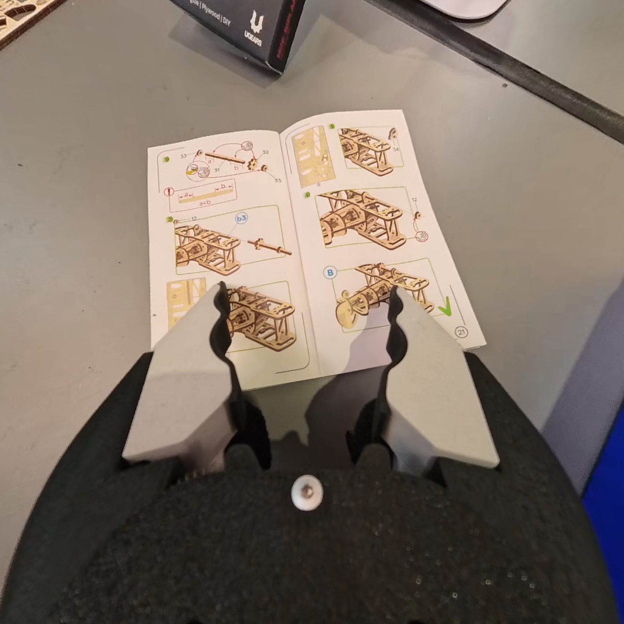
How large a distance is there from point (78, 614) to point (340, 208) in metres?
0.175

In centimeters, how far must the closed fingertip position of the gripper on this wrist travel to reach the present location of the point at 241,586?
12.7

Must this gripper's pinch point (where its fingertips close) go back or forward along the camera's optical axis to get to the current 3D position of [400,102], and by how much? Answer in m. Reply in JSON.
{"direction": "forward", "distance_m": 0.037}

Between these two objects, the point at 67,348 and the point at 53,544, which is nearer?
the point at 53,544

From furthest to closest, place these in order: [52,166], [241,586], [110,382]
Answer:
1. [52,166]
2. [110,382]
3. [241,586]

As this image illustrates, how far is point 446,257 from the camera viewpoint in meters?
0.158

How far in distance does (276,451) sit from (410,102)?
245 millimetres

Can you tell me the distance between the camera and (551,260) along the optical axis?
0.157 metres

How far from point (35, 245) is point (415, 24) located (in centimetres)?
31.8

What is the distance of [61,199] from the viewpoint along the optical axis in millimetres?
169

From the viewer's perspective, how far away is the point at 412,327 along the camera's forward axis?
0.099 metres

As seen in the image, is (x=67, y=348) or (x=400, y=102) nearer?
(x=67, y=348)

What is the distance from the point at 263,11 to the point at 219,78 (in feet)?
0.167

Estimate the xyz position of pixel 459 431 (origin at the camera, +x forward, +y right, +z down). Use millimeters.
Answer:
(64, 36, 29)

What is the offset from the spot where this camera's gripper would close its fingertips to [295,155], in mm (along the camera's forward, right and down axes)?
(22, -10, -89)

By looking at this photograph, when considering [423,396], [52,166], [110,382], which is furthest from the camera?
[52,166]

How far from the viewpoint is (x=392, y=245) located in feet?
0.524

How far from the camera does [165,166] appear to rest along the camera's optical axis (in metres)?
0.175

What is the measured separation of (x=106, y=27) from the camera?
208 millimetres

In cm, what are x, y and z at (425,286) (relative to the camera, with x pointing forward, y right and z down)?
(15.4, 6.6, -1.5)

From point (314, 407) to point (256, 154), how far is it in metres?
0.165

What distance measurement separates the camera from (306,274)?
0.155m

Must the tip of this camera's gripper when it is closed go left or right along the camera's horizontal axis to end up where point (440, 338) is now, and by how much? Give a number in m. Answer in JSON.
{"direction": "right", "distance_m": 0.047}

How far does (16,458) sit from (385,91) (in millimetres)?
315

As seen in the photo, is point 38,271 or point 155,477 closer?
point 155,477

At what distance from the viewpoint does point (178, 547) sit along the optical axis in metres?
0.043

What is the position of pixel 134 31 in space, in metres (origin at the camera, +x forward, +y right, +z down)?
(0.207, -0.140, -0.222)
